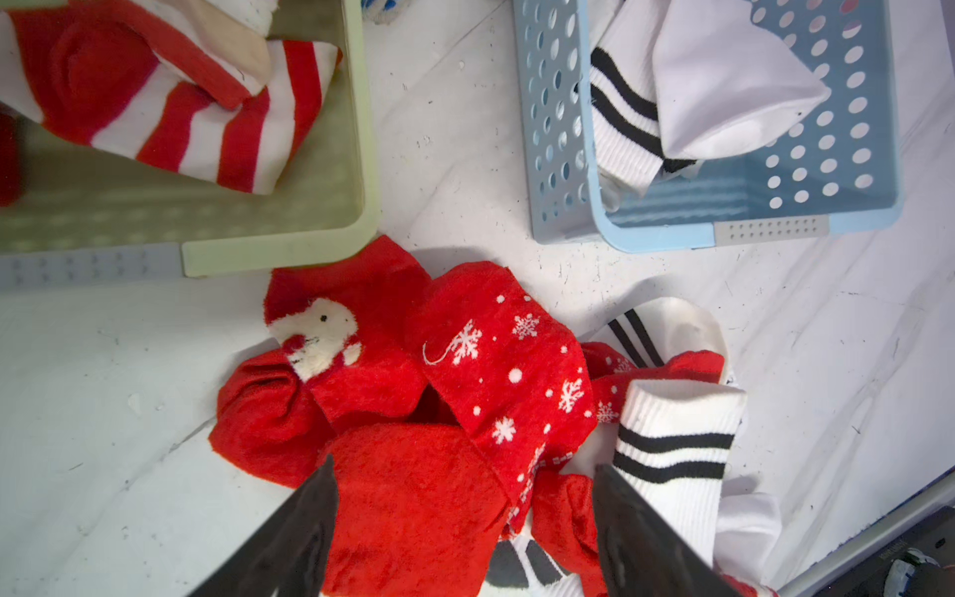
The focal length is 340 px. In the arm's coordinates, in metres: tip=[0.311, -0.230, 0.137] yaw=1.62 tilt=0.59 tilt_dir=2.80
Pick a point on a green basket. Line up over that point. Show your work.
Green basket: at (361, 154)
Spot straight below the gripper: (429, 404)
Error right in the image ≈ -0.033 m
Error up in the image ≈ 0.101 m
Image right, in the arm's axes = (cos(yaw), sin(yaw)) = (cos(1.62), sin(1.62)) = (-0.049, 0.999)
Image up, in the arm's axes = (-sin(yaw), cos(yaw)) = (-0.999, -0.049)
Move = error right · image right + error up · image up = -0.033 · (-0.049, 0.999) + 0.101 · (-0.999, -0.049) = (-0.099, -0.038) m
New position = tip + move = (0.311, -0.230) + (-0.099, -0.038) = (0.212, -0.268) m
Distance to move = √((-0.099)² + (-0.038)²) = 0.106 m
Lined up already (within 0.02 m)? 0.106 ≥ 0.02, so no
